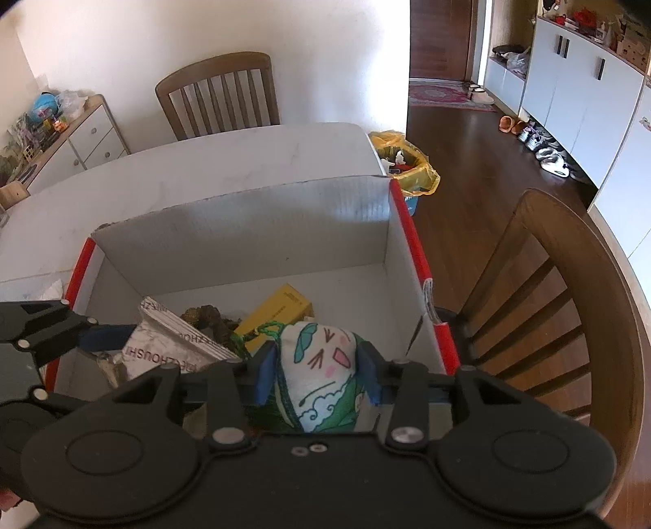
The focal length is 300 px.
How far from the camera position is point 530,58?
4.281ft

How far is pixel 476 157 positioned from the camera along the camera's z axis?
5.239 ft

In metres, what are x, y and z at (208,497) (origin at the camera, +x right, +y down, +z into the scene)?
(-0.019, 0.037, 0.039)

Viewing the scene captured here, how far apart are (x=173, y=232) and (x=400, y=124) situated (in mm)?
1215

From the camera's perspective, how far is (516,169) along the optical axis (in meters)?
1.52

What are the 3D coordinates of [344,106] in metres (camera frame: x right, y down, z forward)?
(0.100, -0.699, 1.096)

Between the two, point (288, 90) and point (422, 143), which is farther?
point (422, 143)

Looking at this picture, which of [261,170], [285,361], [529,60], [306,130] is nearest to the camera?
[285,361]

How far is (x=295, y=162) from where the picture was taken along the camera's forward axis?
0.41m

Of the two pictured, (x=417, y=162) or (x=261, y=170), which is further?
(x=417, y=162)

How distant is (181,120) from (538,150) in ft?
6.93

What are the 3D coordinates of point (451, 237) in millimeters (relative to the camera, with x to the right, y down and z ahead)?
(592, -180, 1262)

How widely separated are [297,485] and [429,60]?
3.02 meters

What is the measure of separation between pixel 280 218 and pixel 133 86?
123.5cm

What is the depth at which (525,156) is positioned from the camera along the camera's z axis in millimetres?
1590

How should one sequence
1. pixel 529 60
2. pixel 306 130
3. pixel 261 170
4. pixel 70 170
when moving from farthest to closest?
pixel 529 60 > pixel 70 170 > pixel 306 130 > pixel 261 170

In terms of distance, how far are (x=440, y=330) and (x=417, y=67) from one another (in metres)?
2.90

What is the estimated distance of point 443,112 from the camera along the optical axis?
1928 millimetres

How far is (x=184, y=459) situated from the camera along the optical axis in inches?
1.79

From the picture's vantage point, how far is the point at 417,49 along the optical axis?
200.2 cm

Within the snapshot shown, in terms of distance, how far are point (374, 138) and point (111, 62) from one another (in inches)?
46.64

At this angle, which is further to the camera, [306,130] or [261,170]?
[306,130]

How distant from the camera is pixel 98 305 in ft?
0.72
